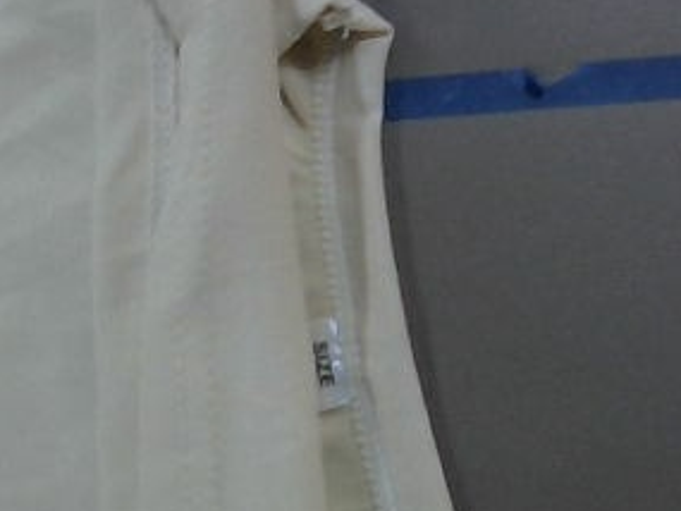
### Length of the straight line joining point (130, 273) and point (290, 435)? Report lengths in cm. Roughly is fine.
~5 centimeters

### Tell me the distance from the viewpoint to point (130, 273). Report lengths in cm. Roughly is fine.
~25 centimeters

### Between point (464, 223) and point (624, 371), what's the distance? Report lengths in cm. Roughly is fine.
~5 centimeters

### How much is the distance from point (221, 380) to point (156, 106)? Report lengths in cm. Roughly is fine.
~7 centimeters

